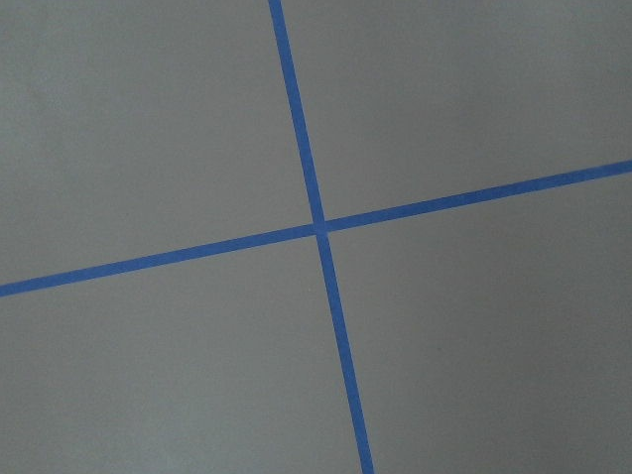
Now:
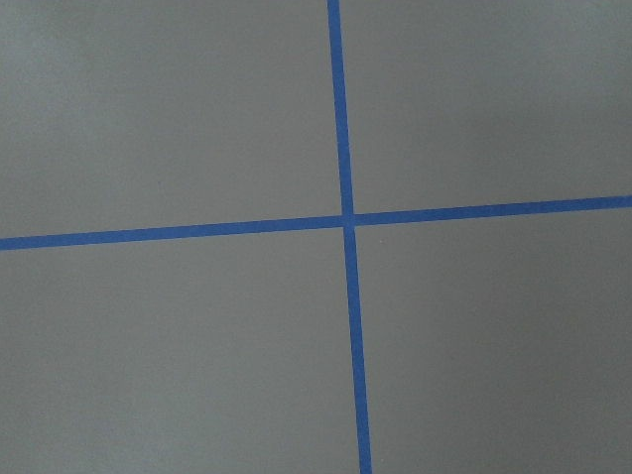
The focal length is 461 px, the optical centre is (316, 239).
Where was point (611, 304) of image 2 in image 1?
[581, 244]
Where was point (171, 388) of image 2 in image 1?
[148, 355]
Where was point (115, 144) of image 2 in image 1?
[62, 113]
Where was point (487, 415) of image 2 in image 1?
[460, 360]
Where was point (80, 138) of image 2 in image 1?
[26, 110]
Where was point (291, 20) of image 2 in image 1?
out of view
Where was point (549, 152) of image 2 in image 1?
[514, 90]
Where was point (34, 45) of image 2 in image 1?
out of view
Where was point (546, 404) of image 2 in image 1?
[517, 345]
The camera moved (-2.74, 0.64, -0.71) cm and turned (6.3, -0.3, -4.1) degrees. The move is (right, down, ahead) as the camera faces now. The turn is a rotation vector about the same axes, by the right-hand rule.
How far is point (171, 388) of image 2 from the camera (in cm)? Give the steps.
Match in image 1: (148, 355)
Lens distortion: small
Without the rotation = (148, 355) rotated by (-6.3, 0.3, 4.1) degrees = (135, 397)
Parallax in x = 135 - 171 = -36 px
Pixels from centre = 135 - 316 = -181 px
Depth = (focal length * move right - pixels from centre * move ahead) / parallax = (461 * (-2.74) - (-181) * (-0.71)) / (-36) = (-1263.14 - 128.51) / (-36) = -1391.65 / (-36) = 38.7 cm
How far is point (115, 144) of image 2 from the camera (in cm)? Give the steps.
Match in image 1: (62, 113)
Lens distortion: small
Without the rotation = (62, 113) rotated by (-6.3, 0.3, 4.1) degrees = (79, 149)
Parallax in x = 79 - 115 = -36 px
Pixels from centre = 79 - 316 = -237 px
Depth = (focal length * move right - pixels from centre * move ahead) / parallax = (461 * (-2.74) - (-237) * (-0.71)) / (-36) = (-1263.14 - 168.27) / (-36) = -1431.41 / (-36) = 39.8 cm
